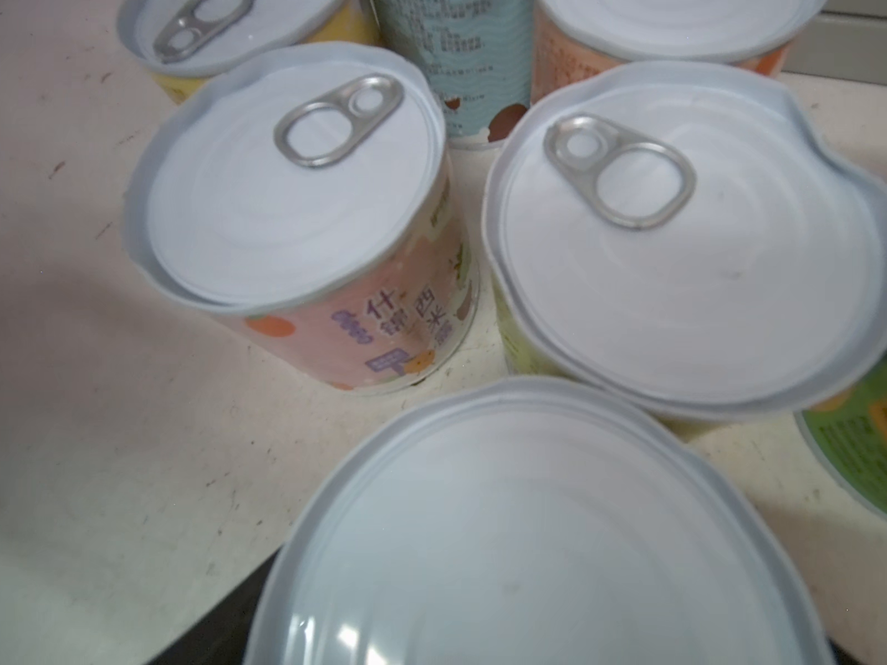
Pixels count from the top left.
Operator: Looking at the gripper, is the yellow can located at (191, 40) off to its left or its right?
Robot: left
Operator: left/right + up/down from the gripper axis to the wider can located at (701, 255)
Give it in centimetres. A rough figure will do.
Robot: right: 4 cm and up: 7 cm
Operator: How much does the wrist need to advance for the fingertips to be even with the light-blue can located at (468, 42)? Give it in centimetres. A rough figure will do.
Robot: approx. 9 cm
Operator: What distance along the pointing axis separates the jaws from the yellow can located at (191, 40)? Give it in centimetres. A rough figure will do.
Robot: approx. 7 cm
Operator: Determine the vertical component, in the gripper camera image, of the light-blue can located at (468, 42)'s offset from the gripper's pointing line. Give it in centimetres. A rough figure will do.
Robot: up: 11 cm
Operator: In the wrist camera's image, what's the vertical gap between the yellow can located at (191, 40) and the gripper's pointing direction? Give it in centimetres. A rough figure will do.
Robot: up: 11 cm
